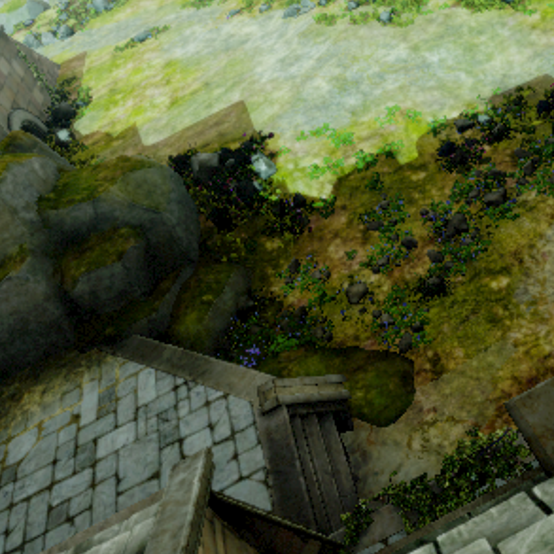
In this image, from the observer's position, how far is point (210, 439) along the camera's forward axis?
14.8 metres

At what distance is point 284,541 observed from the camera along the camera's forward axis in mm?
10581

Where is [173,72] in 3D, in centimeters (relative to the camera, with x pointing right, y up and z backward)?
(-529, 1049, -2986)

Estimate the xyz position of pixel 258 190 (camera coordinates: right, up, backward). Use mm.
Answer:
(-589, 2961, -19793)

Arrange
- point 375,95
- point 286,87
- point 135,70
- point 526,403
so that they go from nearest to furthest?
point 526,403 < point 375,95 < point 286,87 < point 135,70

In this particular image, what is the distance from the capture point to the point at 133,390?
1681 centimetres

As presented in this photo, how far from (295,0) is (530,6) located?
12.6 meters

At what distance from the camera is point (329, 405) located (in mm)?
14713

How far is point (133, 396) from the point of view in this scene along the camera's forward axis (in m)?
16.7

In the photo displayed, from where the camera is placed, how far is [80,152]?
27.9 meters

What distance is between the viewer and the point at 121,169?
1828 centimetres

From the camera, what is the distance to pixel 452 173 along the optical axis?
18242 mm

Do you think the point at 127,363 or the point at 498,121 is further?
the point at 498,121

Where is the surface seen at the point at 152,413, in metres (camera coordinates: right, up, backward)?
(-2.96, -3.09, -16.05)

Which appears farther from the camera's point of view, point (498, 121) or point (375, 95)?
point (375, 95)

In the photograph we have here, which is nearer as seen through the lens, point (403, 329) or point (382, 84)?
point (403, 329)

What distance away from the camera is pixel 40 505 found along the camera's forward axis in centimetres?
1578

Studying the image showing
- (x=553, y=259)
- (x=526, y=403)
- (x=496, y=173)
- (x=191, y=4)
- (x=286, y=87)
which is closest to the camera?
(x=526, y=403)

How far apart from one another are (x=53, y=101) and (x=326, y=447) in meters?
27.3

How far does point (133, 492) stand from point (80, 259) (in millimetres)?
6567

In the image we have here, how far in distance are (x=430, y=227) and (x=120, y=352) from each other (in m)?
9.34

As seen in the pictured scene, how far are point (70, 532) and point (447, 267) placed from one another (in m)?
10.5

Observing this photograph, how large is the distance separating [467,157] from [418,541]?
15224 mm
